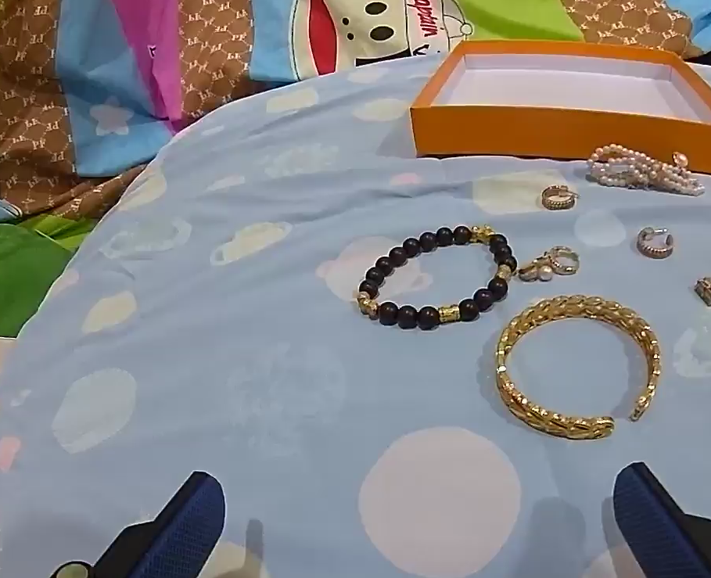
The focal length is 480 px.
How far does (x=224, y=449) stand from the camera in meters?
0.158

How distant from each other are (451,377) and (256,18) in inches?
22.26

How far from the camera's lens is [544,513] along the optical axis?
0.115 metres

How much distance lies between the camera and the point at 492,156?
0.271 meters

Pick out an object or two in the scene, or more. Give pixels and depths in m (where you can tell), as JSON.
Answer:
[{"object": "empty orange box", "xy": [580, 124], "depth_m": 0.236}, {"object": "gold cuff bracelet", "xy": [576, 367]}, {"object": "black bead bracelet", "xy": [436, 285]}, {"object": "blue patterned bed sheet", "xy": [275, 324], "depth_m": 0.201}]

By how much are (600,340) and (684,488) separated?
0.063 metres

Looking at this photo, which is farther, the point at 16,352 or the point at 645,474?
the point at 16,352

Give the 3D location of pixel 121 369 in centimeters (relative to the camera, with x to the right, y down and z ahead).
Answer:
(-10.9, 3.4, 20.2)

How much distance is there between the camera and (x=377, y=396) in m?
0.161

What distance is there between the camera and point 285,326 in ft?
0.650

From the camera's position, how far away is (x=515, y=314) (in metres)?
0.175

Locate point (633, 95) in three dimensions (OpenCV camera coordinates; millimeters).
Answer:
(223, -167, 329)

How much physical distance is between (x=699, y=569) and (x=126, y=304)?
263 millimetres

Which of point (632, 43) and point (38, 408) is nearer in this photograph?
point (38, 408)

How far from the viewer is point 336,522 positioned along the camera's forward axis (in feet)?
0.422

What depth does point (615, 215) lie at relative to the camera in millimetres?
206

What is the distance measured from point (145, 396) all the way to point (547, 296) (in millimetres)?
169

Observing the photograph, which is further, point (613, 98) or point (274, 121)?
point (274, 121)
